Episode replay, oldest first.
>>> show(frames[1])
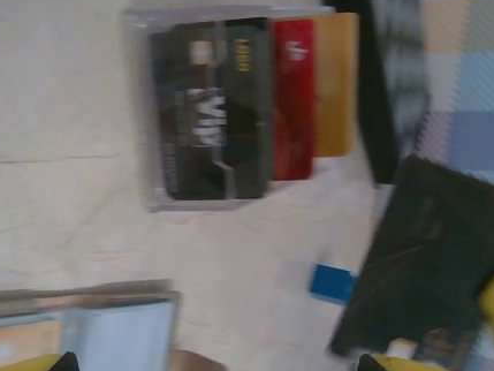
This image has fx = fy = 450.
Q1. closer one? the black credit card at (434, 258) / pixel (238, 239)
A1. The black credit card at (434, 258)

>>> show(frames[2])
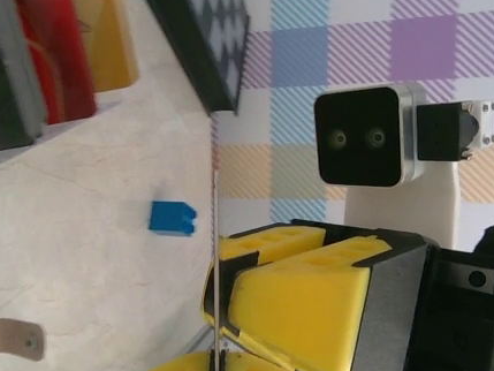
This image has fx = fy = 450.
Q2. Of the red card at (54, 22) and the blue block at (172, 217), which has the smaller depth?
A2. The red card

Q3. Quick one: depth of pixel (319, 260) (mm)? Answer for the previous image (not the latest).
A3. 503 mm

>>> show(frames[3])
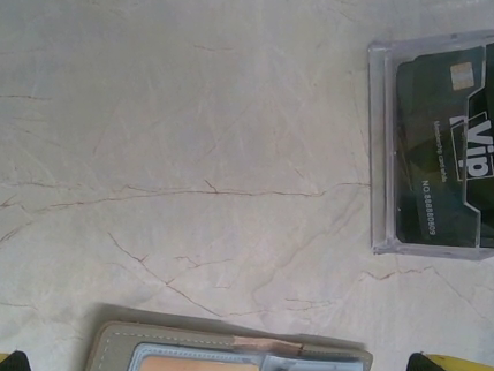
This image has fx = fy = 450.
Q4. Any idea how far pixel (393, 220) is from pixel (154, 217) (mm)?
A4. 142 mm

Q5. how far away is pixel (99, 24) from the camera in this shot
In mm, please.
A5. 143 mm

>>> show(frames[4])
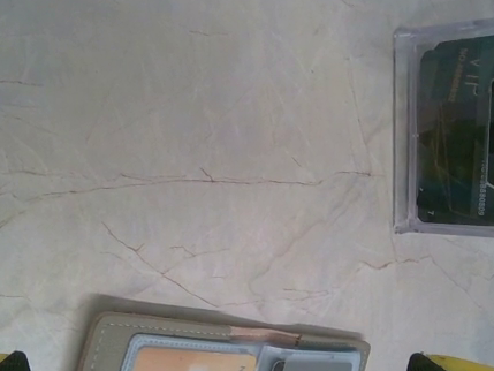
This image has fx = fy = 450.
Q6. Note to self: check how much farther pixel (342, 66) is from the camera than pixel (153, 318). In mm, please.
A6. 56 mm

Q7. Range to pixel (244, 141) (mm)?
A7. 182 mm

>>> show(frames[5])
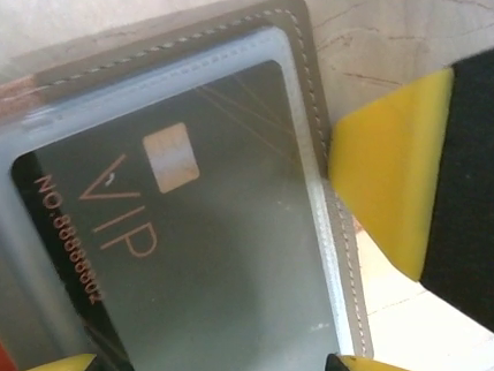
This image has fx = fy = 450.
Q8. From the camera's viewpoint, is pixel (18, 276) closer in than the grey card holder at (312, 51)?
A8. Yes

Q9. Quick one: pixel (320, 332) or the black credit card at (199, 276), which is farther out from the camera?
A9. Pixel (320, 332)

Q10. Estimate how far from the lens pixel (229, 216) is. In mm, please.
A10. 94 mm

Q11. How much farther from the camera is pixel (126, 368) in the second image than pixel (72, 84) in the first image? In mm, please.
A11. 225 mm

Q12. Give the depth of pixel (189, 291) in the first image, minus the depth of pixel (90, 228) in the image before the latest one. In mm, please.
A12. 152 mm

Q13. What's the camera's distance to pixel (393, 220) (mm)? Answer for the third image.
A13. 248 mm

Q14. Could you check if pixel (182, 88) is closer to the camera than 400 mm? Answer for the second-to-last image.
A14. Yes

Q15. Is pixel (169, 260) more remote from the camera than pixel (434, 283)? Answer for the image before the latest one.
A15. No

